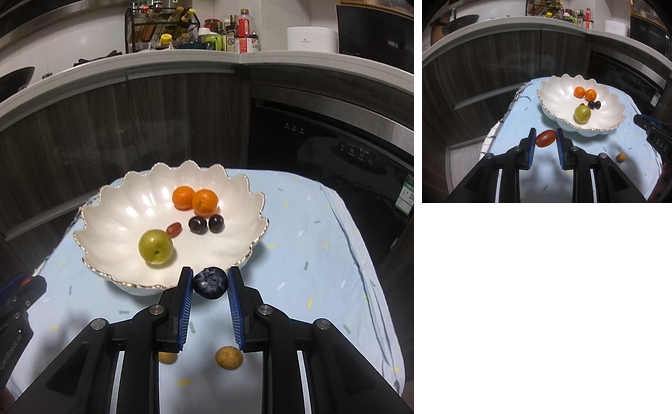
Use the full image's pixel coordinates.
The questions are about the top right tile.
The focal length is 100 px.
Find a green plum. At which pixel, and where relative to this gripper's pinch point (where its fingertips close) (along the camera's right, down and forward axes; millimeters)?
(582, 114), offset (98, -14, 109)

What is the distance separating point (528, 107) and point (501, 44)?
34.4 cm

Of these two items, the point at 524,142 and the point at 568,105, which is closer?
the point at 524,142

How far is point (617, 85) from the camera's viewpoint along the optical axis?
50.4 centimetres

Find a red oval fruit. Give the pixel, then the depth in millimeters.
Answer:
(546, 138), 103 millimeters

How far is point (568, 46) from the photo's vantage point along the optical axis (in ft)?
1.741

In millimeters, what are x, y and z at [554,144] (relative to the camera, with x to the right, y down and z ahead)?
(21, 90, 217)

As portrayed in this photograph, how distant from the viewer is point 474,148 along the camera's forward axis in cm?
60.0

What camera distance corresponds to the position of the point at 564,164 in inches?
2.40

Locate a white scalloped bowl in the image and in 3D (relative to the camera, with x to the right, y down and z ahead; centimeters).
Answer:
(556, 100), at (3.8, -2.1, 33.6)

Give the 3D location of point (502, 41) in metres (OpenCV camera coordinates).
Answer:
(-0.210, -0.309, 0.351)

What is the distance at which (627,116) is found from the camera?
0.935ft

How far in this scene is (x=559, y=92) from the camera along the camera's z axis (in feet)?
1.180

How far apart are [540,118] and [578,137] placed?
0.396 ft

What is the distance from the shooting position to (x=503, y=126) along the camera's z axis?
24.0 cm

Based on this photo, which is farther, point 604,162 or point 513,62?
point 513,62

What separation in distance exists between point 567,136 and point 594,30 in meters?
0.696

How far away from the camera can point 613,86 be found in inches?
21.07

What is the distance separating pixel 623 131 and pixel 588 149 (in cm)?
15.9

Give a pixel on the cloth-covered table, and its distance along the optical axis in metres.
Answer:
(509, 137), 0.221 metres

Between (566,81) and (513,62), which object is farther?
(513,62)
